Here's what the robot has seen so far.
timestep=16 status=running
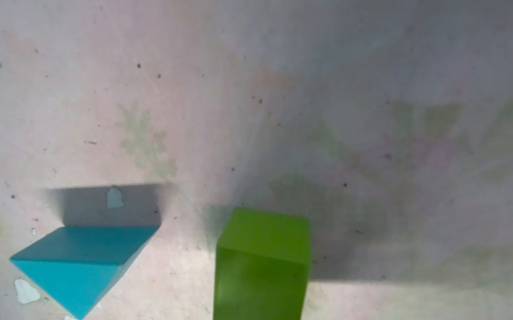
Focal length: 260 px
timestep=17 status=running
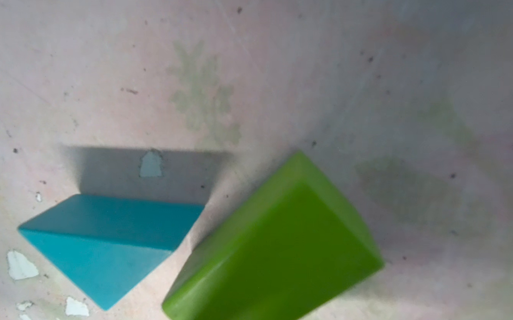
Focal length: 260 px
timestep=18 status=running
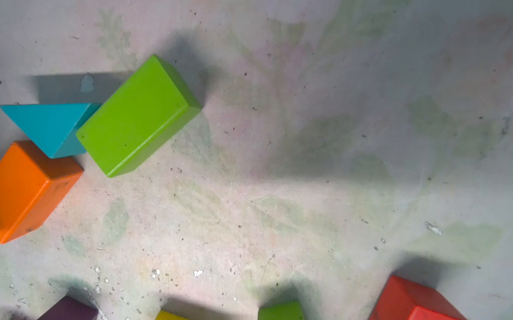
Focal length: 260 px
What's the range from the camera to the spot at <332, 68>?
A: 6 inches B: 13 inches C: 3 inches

A

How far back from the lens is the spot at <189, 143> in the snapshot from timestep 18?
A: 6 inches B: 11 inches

A

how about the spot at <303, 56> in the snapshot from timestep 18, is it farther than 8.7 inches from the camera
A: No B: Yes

A

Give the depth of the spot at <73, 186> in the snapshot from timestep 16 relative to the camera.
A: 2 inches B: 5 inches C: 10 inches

B

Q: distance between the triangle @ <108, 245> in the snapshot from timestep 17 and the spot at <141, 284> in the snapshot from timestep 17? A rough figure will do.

2 inches.

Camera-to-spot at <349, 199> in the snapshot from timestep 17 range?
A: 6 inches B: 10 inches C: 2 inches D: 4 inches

D

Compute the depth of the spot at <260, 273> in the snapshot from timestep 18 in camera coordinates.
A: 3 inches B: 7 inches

B

